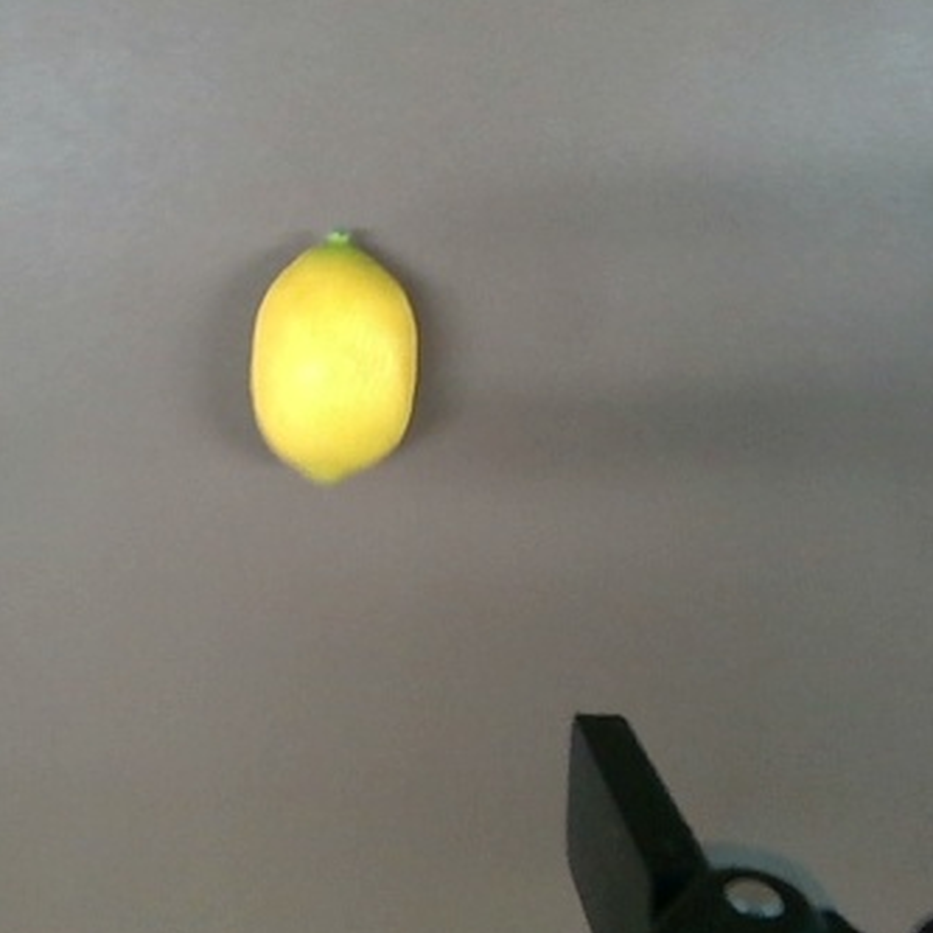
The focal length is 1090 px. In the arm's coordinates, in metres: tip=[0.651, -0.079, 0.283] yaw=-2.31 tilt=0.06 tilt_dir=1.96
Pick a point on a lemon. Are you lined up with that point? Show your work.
Lemon: pixel (332, 365)
Going straight down, the gripper lands at: (307, 438)
Gap right in the picture ≈ 0.009 m
Gap up in the picture ≈ 0.027 m
Picture right, in the arm's axes = (cos(yaw), sin(yaw)) = (cos(-2.31), sin(-2.31)) = (-0.674, -0.739)
Picture up, in the arm's axes = (-sin(yaw), cos(yaw)) = (0.739, -0.674)
Move = gap right × picture right + gap up × picture up = 0.009 × (-0.674, -0.739) + 0.027 × (0.739, -0.674) = (0.014, -0.025) m
Goal = tip + move = (0.651, -0.079) + (0.014, -0.025) = (0.665, -0.104) m
Distance to move = √(0.014² + (-0.025)²) = 0.029 m
Lined up (within 0.02 m)? 0.029 ≥ 0.02, so no
